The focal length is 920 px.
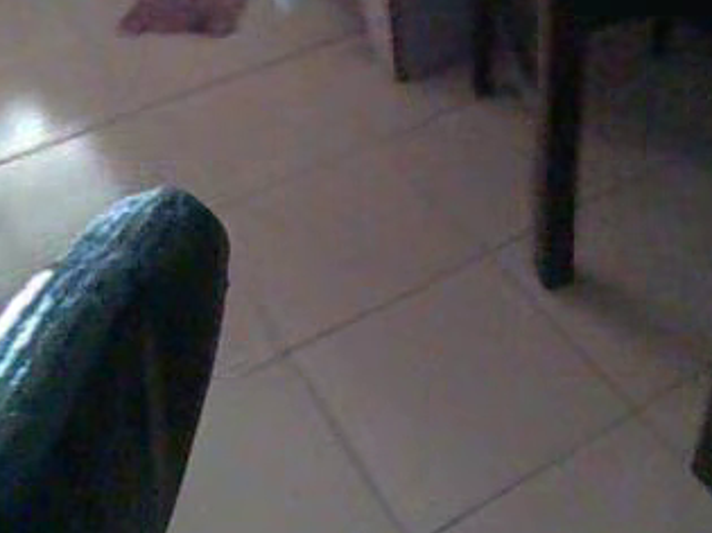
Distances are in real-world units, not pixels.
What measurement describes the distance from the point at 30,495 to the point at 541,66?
2.658 ft

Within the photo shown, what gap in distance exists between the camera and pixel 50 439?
66 mm

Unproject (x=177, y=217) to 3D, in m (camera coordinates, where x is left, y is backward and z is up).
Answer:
(0.017, -0.091, 0.005)

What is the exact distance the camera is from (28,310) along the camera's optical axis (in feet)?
0.245

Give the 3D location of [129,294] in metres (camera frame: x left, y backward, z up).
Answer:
(0.019, -0.078, -0.002)

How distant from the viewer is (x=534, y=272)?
40.33 inches

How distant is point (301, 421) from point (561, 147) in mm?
373

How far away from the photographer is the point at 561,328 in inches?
38.27

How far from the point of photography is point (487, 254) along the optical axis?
1.050m

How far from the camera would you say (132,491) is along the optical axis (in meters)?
0.079

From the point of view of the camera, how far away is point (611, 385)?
922 mm

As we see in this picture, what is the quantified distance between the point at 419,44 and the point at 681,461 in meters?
0.663

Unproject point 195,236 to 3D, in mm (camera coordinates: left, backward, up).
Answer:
(16, -92, 3)

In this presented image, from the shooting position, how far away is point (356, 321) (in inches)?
39.77

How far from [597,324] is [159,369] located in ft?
3.051

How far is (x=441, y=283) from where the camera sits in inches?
40.58

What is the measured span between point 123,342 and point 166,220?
0.018 meters
